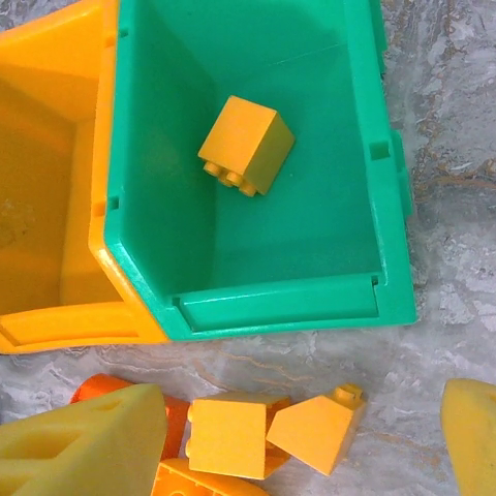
**Question:** If the image is given a quarter turn counterclockwise, would the sloped yellow brick @ (318,428) end up below or above the square yellow brick @ (230,435)?
**Answer:** Above.

**Question:** In an upside-down mirrored copy of this picture, flipped only top to bottom, which half holds the part of the orange bin @ (29,186): left or right?
**Answer:** Left.

**Question:** To make the centring error on the orange bin @ (29,186) worse, should the camera be rotated left or right?
**Answer:** Right.

**Question:** To get farther from the orange brick @ (179,414), which way should the gripper slide sideways in the camera's view, left or right?
**Answer:** Right.

**Question:** If a sheet slid horizontally across the camera's lens and covered the square yellow brick @ (230,435) before the sloped yellow brick @ (318,428), which side did it come in from, left or right?
**Answer:** Left.

